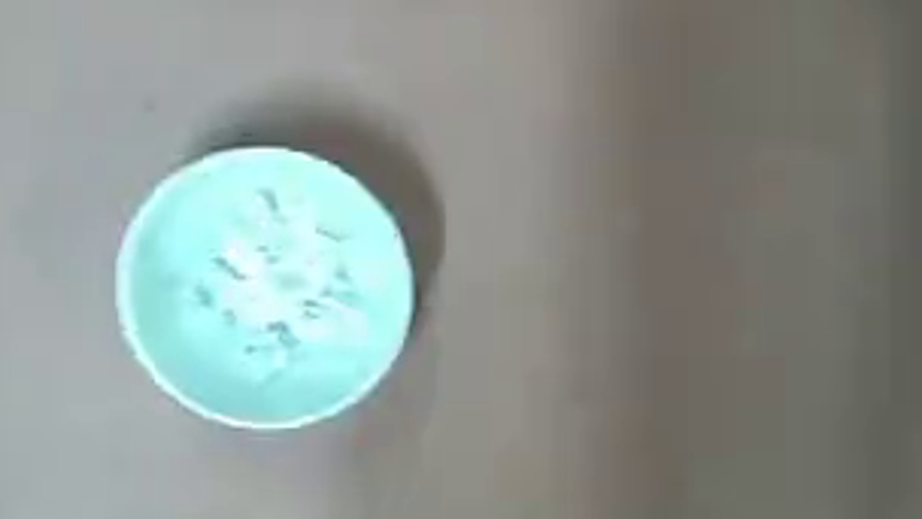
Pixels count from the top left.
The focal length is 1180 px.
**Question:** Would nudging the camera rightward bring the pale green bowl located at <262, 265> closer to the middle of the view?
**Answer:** no

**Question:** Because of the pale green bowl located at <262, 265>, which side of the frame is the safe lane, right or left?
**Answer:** right

